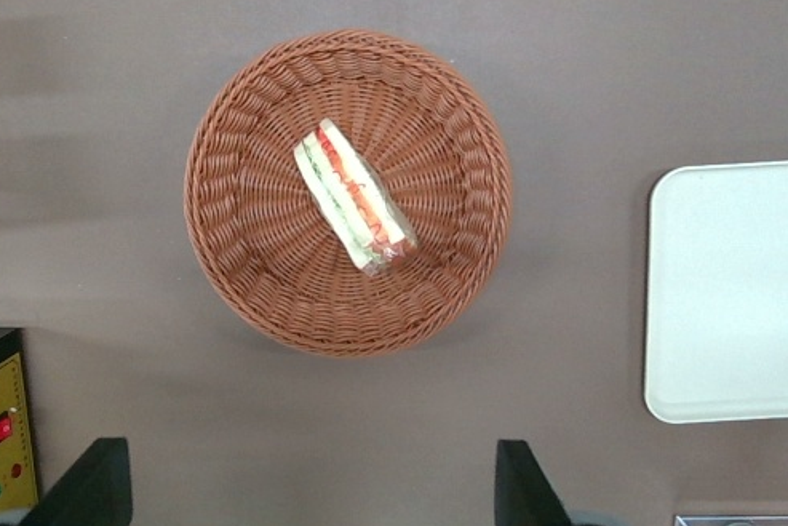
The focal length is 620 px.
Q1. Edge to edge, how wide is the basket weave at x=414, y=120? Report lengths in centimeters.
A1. 28.7 centimeters

